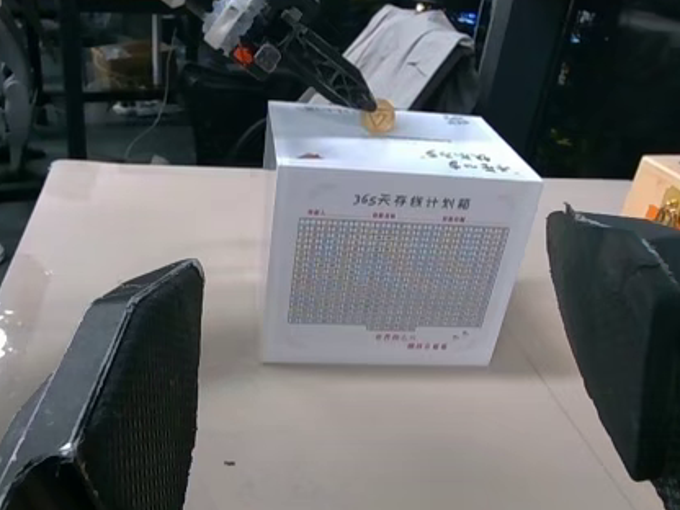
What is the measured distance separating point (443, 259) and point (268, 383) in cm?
14.3

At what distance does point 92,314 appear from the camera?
0.248 feet

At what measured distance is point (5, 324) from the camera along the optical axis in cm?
42.2

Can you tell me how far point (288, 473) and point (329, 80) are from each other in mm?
242

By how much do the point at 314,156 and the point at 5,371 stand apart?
9.12 inches

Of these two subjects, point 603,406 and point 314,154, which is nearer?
point 603,406

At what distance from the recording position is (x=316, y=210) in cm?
38.2

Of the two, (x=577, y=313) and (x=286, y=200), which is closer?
(x=577, y=313)

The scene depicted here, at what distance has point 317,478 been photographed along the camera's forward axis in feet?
1.237

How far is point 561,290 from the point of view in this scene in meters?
0.099

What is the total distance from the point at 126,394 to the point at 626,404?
0.189ft

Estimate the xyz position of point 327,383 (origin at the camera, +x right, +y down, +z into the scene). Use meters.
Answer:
(-0.009, 0.088, 0.448)

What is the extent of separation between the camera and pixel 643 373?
0.074 meters

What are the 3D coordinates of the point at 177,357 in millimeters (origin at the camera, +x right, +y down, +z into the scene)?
(-22, 14, 87)

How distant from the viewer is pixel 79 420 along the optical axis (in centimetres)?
6.2

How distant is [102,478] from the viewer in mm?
63

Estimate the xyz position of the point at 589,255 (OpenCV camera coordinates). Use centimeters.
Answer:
(3.3, 0.0, 8.7)

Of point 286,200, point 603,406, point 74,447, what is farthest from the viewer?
point 286,200

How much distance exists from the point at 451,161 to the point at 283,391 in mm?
187

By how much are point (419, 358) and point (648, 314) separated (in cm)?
40.0

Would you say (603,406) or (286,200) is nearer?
(603,406)

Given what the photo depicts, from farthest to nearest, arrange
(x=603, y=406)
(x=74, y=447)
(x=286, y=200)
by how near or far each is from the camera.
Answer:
1. (x=286, y=200)
2. (x=603, y=406)
3. (x=74, y=447)

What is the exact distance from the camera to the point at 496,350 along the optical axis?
530 millimetres
